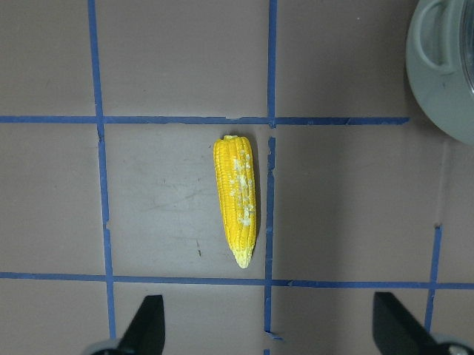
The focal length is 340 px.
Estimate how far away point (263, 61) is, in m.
0.456
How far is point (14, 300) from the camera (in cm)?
53.8
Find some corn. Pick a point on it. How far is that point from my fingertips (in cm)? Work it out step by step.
Where the fingertips would meet: pixel (265, 301), depth: about 16.0 cm
Corn: pixel (232, 151), depth: about 44.8 cm
Ahead = object depth - fingertip depth = 44.8 - 16.0 = 28.8 cm
Right of the fingertips: about -2.1 cm
Down from the fingertips: about -9.2 cm
Straight-line distance = sqrt(ahead^2 + right^2 + down^2) = sqrt(28.8^2 + (-2.1)^2 + (-9.2)^2) = 30.3 cm
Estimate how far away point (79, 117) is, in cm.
48.0
